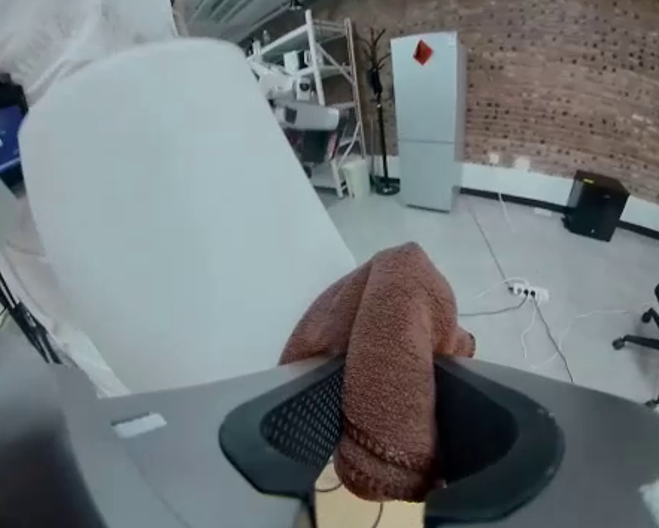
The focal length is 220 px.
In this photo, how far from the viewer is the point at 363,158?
98.56 inches

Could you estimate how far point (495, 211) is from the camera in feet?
5.621

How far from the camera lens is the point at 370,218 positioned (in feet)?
6.960

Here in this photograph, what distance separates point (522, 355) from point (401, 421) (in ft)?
4.005

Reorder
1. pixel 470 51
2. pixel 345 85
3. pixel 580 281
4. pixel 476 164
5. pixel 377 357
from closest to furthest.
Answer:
pixel 377 357
pixel 580 281
pixel 470 51
pixel 476 164
pixel 345 85

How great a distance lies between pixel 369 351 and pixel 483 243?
1.794 m

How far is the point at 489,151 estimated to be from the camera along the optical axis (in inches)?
66.09

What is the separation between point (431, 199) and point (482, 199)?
2.128 ft

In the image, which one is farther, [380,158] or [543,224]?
[380,158]

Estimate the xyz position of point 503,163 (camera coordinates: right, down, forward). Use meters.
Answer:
(1.674, -1.003, 1.646)

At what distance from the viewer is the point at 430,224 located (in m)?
1.807

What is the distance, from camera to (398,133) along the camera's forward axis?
1.690 m

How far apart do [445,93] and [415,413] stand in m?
1.915

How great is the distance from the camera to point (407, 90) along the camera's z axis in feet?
4.599

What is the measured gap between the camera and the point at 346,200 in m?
2.537

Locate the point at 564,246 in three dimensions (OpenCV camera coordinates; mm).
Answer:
(1803, -98, 1143)

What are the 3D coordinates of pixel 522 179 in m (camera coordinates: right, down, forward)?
(1.864, -0.830, 1.584)

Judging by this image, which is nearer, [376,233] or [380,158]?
[376,233]

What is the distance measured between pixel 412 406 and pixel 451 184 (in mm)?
2012

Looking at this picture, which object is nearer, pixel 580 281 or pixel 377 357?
pixel 377 357

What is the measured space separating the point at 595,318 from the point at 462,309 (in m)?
0.845

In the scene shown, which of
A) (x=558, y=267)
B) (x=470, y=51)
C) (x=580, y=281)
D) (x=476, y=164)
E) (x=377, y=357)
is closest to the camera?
(x=377, y=357)

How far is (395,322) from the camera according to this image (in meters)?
0.089
